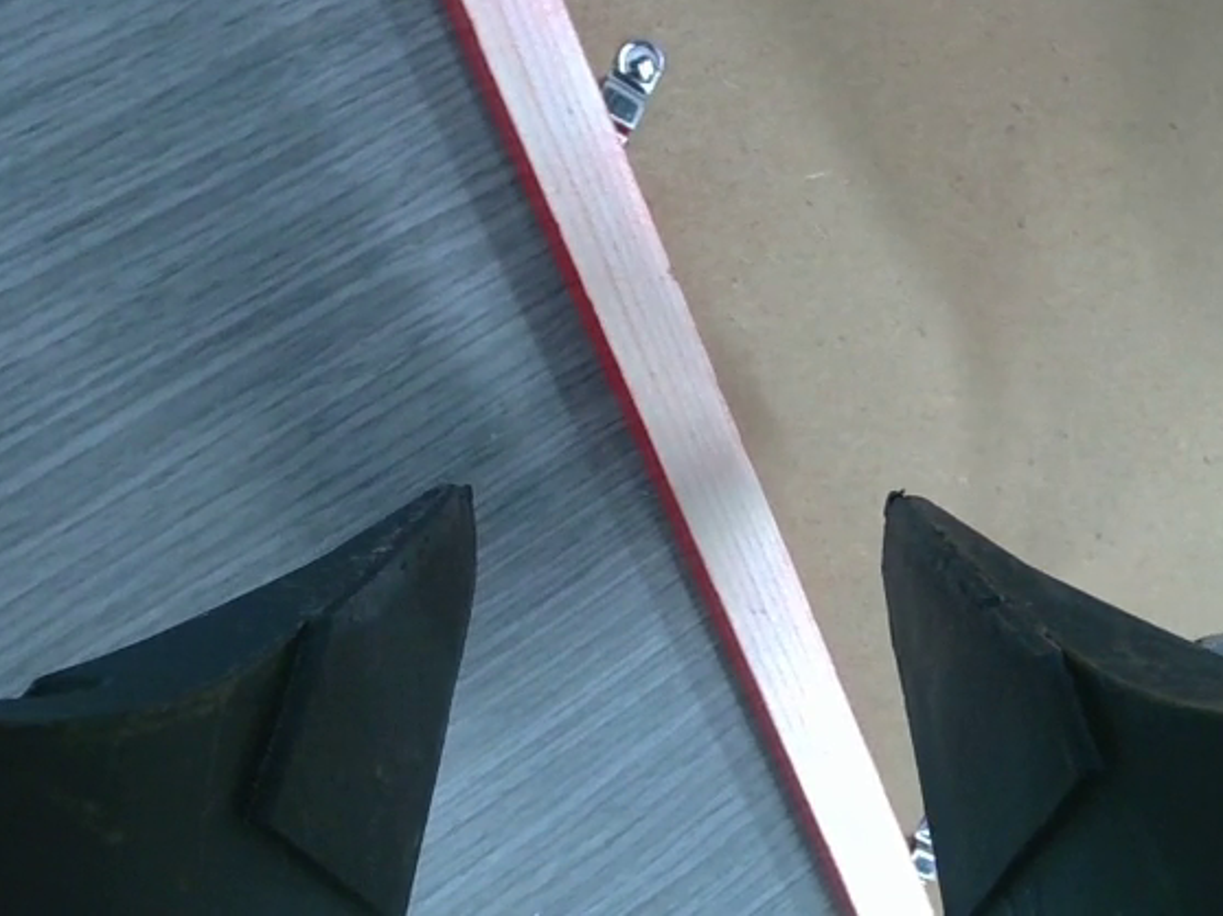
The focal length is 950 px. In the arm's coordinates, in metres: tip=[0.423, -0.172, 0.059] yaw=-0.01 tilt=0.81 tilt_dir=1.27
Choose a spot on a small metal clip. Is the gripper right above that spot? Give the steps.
Small metal clip: at (632, 82)
Going straight down, the gripper lands at: (623, 468)
Offset right in the image ≈ 0.000 m
Offset up in the image ≈ 0.072 m
Image right, in the arm's axes = (cos(yaw), sin(yaw)) = (cos(-0.01), sin(-0.01)) = (1.000, -0.010)
Image up, in the arm's axes = (-sin(yaw), cos(yaw)) = (0.010, 1.000)
Move = offset right × image right + offset up × image up = 0.000 × (1.000, -0.010) + 0.072 × (0.010, 1.000) = (0.001, 0.072) m
New position = tip + move = (0.423, -0.172) + (0.001, 0.072) = (0.424, -0.100) m
Length of the move = √(0.001² + 0.072²) = 0.072 m
Lined up (within 0.02 m)? 0.072 ≥ 0.02, so no
